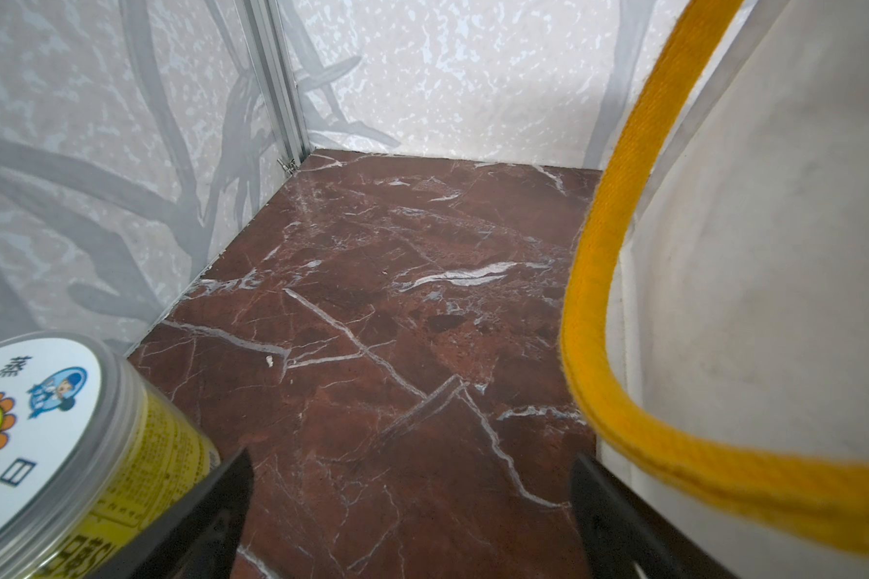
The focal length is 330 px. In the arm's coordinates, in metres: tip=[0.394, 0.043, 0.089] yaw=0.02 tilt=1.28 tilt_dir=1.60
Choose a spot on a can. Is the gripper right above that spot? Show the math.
Can: pixel (45, 429)
Spot straight below the gripper: (416, 538)
Gap right in the picture ≈ -0.115 m
Gap up in the picture ≈ 0.011 m
Picture right, in the arm's axes = (cos(yaw), sin(yaw)) = (cos(0.02), sin(0.02)) = (1.000, 0.020)
Picture up, in the arm's axes = (-sin(yaw), cos(yaw)) = (-0.020, 1.000)
Move = gap right × picture right + gap up × picture up = -0.115 × (1.000, 0.020) + 0.011 × (-0.020, 1.000) = (-0.115, 0.009) m
Goal = tip + move = (0.394, 0.043) + (-0.115, 0.009) = (0.279, 0.052) m
Distance to move = √((-0.115)² + 0.009²) = 0.115 m
Lined up (within 0.02 m)? 0.115 ≥ 0.02, so no
